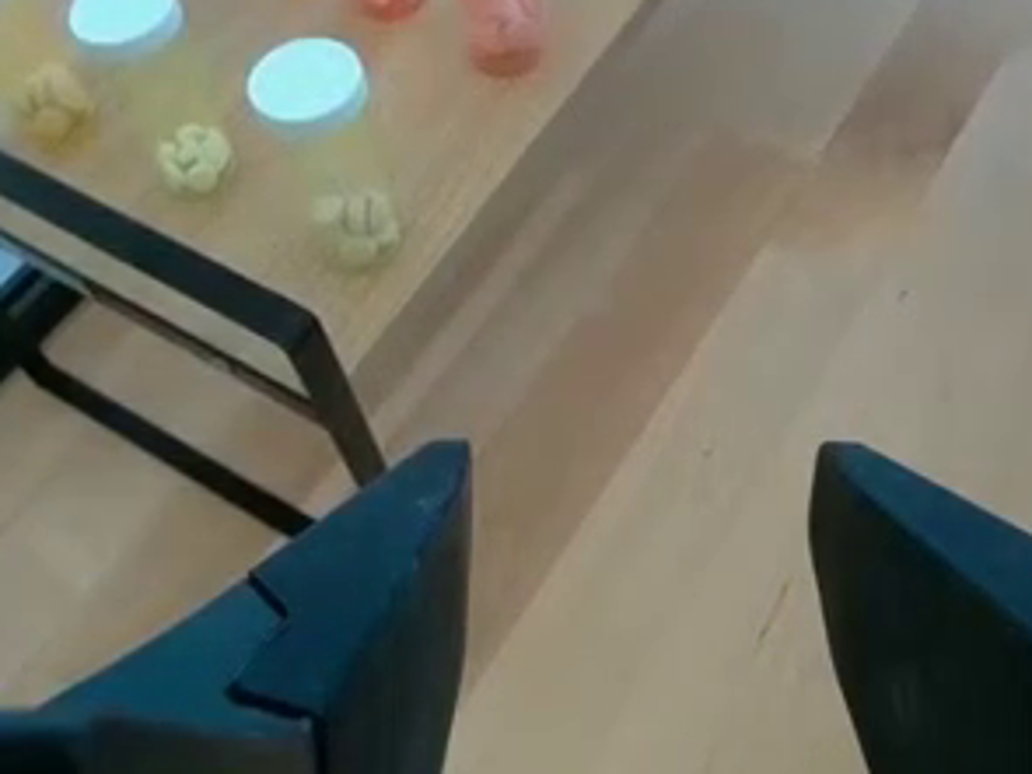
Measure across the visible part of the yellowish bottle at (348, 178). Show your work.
True size ~ 6.2 cm
Opposite edges: (287, 42), (384, 256)
Size in pixels = sqrt((384 - 287)**2 + (256 - 42)**2) = 235 px
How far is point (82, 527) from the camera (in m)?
0.432
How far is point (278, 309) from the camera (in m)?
0.262
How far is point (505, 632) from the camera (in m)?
0.393
